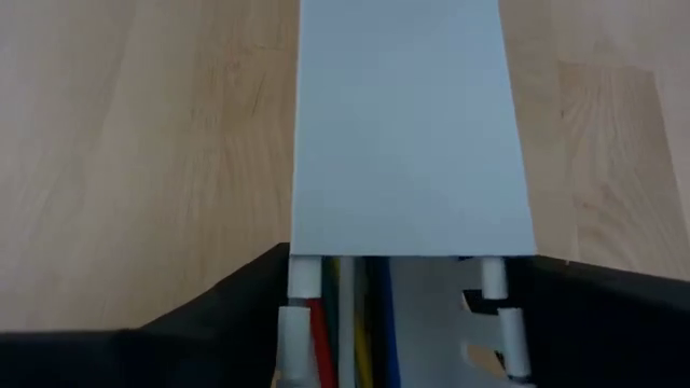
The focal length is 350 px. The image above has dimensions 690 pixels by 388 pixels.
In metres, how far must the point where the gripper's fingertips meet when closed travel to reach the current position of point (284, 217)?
0.04

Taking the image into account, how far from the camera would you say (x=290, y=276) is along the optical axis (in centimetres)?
7.7

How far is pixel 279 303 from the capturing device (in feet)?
0.27

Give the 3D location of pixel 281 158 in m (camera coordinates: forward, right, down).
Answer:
(0.126, -0.024, -0.014)

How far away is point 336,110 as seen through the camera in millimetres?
86

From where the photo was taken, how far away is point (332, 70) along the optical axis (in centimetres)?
8.9

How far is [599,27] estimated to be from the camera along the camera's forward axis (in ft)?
0.51

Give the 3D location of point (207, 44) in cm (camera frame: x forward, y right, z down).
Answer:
(13.7, -5.5, -6.1)

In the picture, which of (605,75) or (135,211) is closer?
(135,211)

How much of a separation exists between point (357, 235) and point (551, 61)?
12.9 cm

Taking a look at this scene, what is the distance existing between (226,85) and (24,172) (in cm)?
7.4

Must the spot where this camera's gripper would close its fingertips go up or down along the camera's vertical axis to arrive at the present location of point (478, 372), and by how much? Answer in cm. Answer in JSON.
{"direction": "down", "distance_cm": 3.7}

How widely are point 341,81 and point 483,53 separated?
0.04 meters

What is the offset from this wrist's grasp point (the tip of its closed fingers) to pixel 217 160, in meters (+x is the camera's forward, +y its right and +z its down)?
(0.015, -0.057, -0.032)

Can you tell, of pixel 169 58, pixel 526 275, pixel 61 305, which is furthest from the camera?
pixel 169 58

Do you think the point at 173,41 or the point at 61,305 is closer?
the point at 61,305

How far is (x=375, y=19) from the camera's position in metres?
0.09

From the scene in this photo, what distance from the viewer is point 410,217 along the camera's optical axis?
80mm

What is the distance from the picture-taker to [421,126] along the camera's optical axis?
8.6cm

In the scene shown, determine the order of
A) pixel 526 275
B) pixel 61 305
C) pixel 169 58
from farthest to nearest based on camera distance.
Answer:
pixel 169 58 > pixel 61 305 > pixel 526 275

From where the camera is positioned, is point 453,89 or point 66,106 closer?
point 453,89

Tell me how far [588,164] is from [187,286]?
154 millimetres

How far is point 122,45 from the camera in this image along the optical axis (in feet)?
0.44

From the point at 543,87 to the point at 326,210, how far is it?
0.12 m

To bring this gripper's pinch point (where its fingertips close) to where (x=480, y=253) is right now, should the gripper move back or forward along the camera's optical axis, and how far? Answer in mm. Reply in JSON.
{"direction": "back", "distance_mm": 31}

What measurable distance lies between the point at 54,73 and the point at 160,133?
0.05 metres

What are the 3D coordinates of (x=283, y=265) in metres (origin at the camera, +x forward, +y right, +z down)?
(0.085, -0.016, 0.017)
